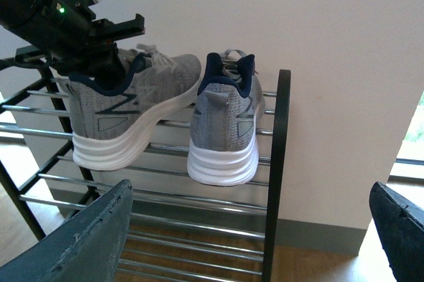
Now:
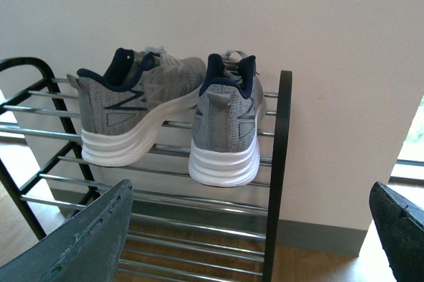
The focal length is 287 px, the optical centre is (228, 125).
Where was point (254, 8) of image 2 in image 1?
[253, 7]
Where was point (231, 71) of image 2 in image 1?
[230, 70]
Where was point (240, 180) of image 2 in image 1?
[239, 179]
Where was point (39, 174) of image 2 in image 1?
[38, 174]
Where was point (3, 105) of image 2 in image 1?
[2, 105]
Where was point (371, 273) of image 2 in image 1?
[371, 272]
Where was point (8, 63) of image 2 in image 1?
[6, 63]
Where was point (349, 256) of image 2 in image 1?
[349, 255]
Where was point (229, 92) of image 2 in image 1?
[227, 91]
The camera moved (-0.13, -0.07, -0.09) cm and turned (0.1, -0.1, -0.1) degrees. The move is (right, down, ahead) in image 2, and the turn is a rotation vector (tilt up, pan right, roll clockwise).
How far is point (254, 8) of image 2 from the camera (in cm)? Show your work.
In image 1: (253, 7)
Lens distortion: small
With the camera's turn undone = (253, 7) rotated by (-0.1, 0.1, 0.1) degrees = (254, 8)
Shift in x = 254 − 254 = 0 px, too small to triangulate
Estimated depth ≈ 48.8 cm
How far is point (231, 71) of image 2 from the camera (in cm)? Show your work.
In image 1: (230, 70)
Lens distortion: small
With the camera's turn undone = (230, 70) rotated by (-0.1, 0.1, 0.1) degrees = (231, 71)
Shift in x = 231 − 231 = 0 px, too small to triangulate
Estimated depth ≈ 36.3 cm
